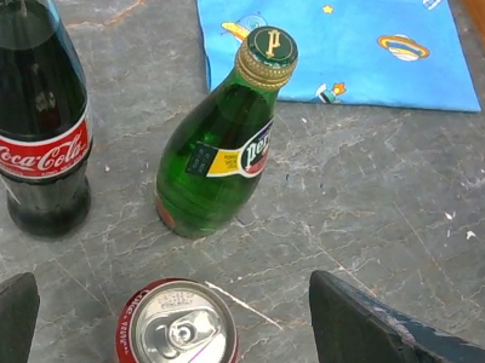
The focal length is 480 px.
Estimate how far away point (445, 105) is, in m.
0.47
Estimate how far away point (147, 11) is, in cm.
45.5
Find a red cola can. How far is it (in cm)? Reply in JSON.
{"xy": [175, 339], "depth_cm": 23.1}
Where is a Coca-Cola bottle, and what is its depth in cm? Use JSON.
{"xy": [29, 94], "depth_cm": 20.3}
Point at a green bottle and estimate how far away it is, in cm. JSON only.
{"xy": [215, 155], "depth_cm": 27.2}
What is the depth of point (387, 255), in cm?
40.3
